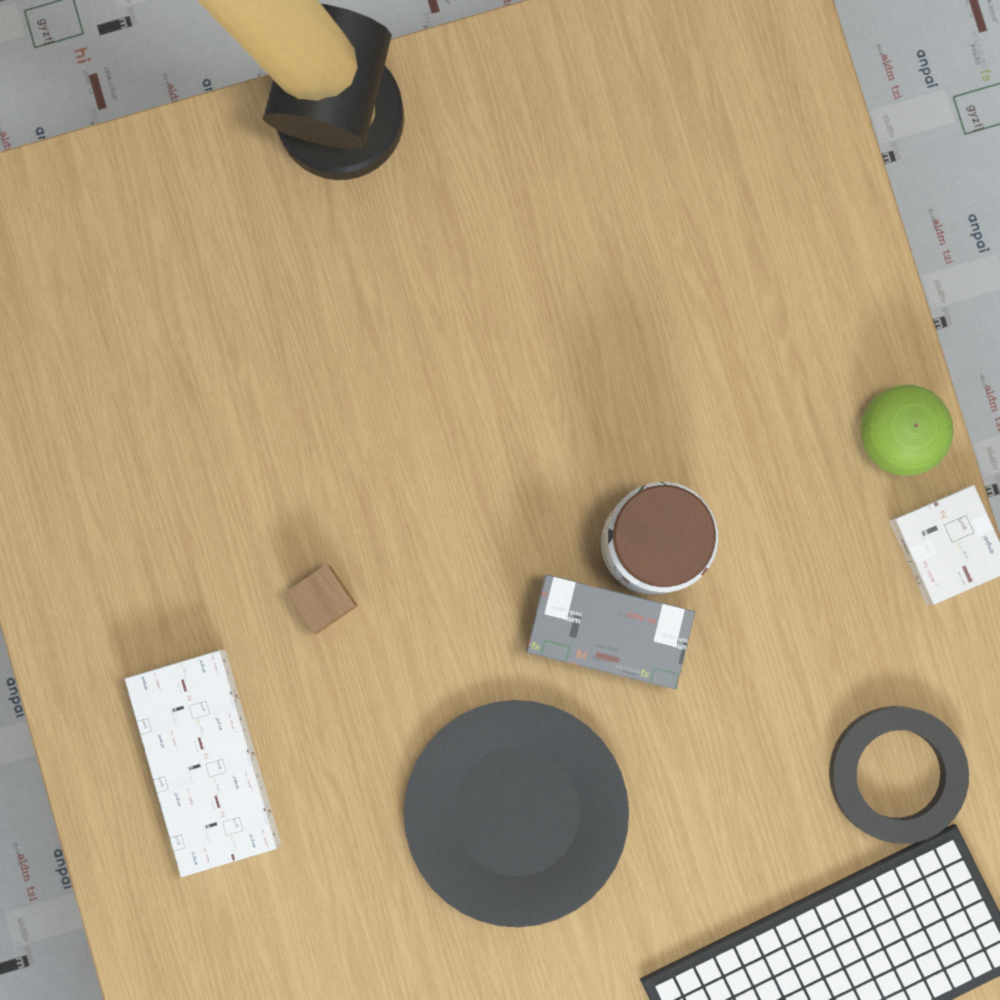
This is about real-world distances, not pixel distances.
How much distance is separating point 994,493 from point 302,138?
1.342 m

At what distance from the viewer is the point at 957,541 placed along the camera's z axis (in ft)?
5.549

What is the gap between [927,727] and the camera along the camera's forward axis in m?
1.686

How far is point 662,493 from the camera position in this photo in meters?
1.587

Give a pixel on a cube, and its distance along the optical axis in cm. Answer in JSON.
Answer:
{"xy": [321, 599], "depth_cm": 167.6}

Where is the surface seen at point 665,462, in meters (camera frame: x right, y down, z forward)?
(0.144, -0.033, 1.726)

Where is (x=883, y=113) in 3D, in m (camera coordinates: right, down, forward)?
(0.522, -0.526, 2.697)

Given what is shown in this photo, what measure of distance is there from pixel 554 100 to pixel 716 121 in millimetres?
144

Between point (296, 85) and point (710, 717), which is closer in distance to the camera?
point (296, 85)

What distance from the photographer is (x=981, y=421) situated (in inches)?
105.09

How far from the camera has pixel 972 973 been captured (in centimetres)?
168.2

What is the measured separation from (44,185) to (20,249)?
2.38 inches

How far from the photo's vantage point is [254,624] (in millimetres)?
1717

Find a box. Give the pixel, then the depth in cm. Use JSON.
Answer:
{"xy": [610, 631], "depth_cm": 164.5}

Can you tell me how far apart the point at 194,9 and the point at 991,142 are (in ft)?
3.615

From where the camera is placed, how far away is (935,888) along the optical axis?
1.684m

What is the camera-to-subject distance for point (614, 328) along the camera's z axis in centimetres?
173.4

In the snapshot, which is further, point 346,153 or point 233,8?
point 346,153

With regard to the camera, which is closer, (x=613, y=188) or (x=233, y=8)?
(x=233, y=8)
